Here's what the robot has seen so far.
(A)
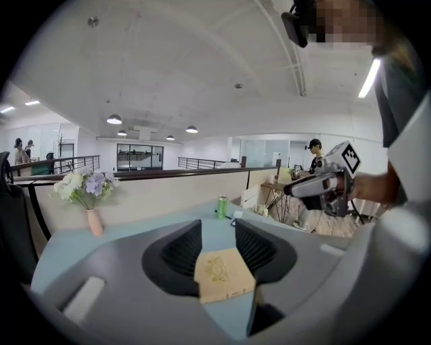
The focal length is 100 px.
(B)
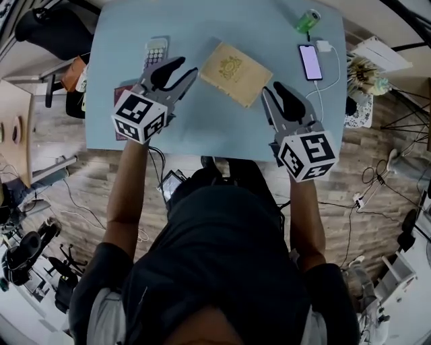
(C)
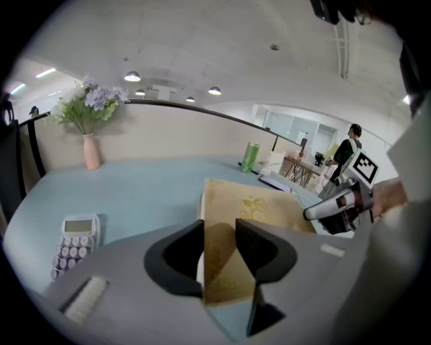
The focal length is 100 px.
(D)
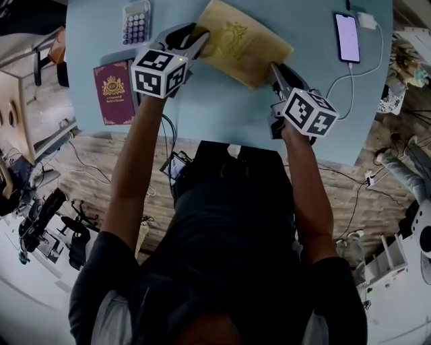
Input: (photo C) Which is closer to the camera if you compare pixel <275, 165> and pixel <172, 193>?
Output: pixel <172, 193>
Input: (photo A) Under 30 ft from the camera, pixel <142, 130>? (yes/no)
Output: yes
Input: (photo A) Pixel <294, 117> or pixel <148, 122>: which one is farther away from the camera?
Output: pixel <148, 122>
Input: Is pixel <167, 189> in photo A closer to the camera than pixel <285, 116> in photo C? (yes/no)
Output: yes
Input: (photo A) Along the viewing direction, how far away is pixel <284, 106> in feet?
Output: approximately 8.7 ft
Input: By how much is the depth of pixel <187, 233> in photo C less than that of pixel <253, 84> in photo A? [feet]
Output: 8.3 ft
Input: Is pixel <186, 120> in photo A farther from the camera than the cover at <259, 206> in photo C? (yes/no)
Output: yes
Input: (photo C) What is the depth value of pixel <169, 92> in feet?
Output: approximately 14.8 ft
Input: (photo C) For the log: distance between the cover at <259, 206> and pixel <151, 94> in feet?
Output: approximately 23.2 ft
